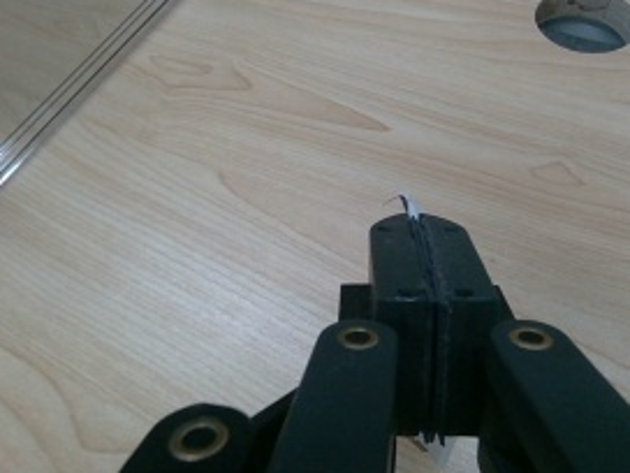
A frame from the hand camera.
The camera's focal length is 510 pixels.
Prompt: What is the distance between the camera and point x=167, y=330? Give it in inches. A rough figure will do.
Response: Approx. 7 in

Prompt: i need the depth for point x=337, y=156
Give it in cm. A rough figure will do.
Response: Approx. 22 cm

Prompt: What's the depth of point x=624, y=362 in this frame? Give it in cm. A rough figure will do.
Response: Approx. 16 cm

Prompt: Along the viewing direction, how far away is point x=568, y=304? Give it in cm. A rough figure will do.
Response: Approx. 17 cm

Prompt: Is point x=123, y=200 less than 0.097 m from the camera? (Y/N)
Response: N

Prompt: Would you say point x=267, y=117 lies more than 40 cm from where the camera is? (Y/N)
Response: N

